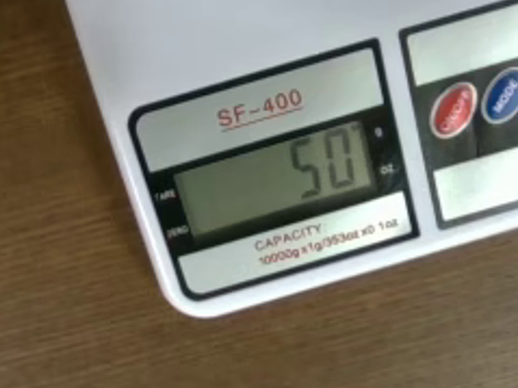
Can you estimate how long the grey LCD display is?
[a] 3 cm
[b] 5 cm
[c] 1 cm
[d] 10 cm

b

